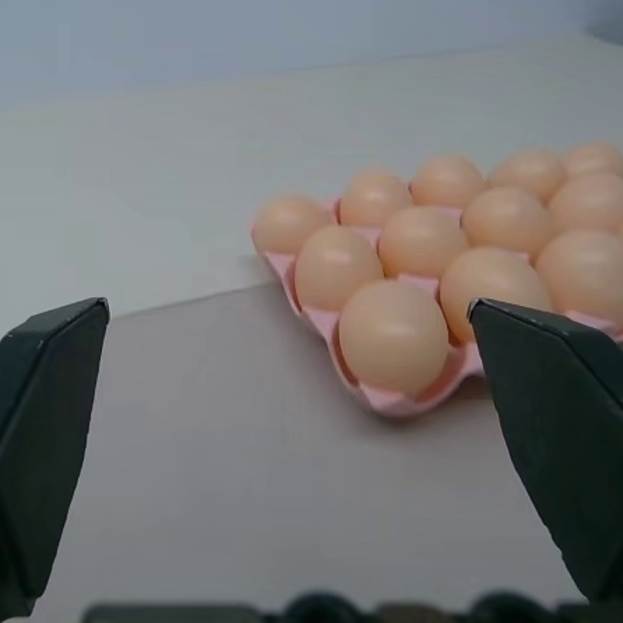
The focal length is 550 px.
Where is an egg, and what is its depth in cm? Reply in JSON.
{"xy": [393, 328], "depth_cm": 20.5}
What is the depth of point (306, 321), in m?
0.241
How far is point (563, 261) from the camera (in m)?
0.228
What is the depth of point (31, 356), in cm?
7.3
